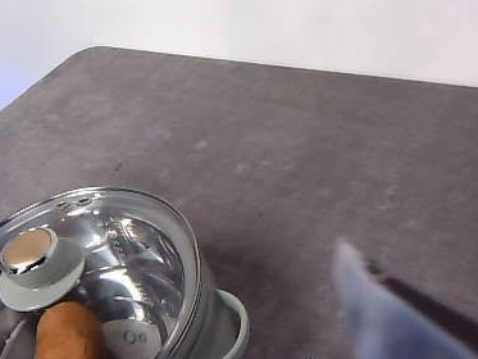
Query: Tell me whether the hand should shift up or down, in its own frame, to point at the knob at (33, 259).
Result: Down
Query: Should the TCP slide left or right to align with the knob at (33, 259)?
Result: Left
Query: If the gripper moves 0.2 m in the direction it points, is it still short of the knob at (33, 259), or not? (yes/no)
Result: Yes
